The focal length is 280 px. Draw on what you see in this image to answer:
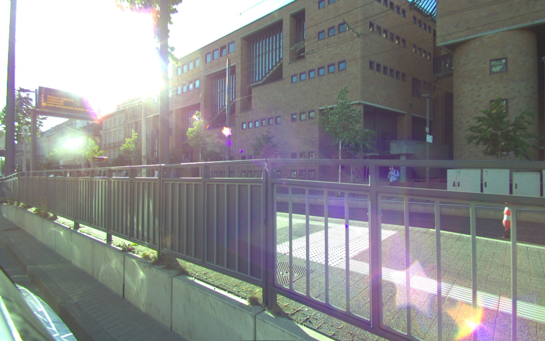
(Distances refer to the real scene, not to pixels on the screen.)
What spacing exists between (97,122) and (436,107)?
4048 cm

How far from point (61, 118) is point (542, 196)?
645 inches

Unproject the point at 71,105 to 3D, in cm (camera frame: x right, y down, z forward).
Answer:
(-601, -190, 863)

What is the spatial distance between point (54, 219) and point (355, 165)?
22845 mm

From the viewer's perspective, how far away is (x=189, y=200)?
16124 mm

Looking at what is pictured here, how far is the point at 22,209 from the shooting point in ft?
23.8

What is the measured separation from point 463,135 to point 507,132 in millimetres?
6997

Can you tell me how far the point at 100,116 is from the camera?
928 cm

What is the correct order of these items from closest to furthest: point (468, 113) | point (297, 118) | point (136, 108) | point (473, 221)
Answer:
point (473, 221), point (468, 113), point (297, 118), point (136, 108)

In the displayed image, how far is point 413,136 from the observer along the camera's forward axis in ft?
116

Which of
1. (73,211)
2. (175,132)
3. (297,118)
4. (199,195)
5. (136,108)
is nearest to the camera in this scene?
(73,211)

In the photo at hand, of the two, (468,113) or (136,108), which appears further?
(136,108)

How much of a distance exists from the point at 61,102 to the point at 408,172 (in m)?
32.6

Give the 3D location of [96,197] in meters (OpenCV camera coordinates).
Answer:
(-2.43, 0.38, 4.02)

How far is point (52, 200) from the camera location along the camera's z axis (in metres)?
5.70

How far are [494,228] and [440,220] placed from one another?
1375 millimetres

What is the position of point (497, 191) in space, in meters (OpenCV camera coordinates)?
(8.83, 0.84, 10.90)

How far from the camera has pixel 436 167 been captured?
32288 mm

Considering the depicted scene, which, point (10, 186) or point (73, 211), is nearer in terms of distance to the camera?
point (73, 211)

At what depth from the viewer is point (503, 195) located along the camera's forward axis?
10.8 metres

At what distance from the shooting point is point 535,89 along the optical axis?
22.8 m

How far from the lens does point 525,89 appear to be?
2258 centimetres

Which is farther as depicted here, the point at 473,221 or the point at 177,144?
the point at 177,144
